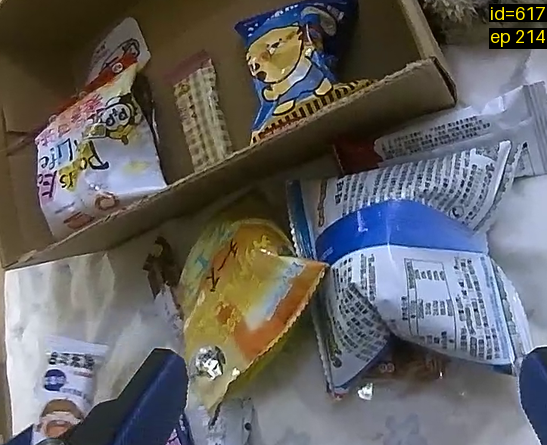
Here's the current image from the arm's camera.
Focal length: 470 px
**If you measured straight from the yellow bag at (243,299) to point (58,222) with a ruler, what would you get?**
15.0cm

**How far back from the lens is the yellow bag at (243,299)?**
20.4cm

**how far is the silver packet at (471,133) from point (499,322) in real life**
8.4cm

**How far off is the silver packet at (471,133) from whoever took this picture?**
18.8cm

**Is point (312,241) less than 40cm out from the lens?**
Yes

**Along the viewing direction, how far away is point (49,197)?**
27.7cm

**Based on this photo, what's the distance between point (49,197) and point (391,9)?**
23.8cm

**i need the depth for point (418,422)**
18.5cm

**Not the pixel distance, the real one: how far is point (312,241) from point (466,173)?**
7.4cm

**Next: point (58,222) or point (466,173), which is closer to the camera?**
Point (466,173)

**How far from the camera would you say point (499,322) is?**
15.2cm

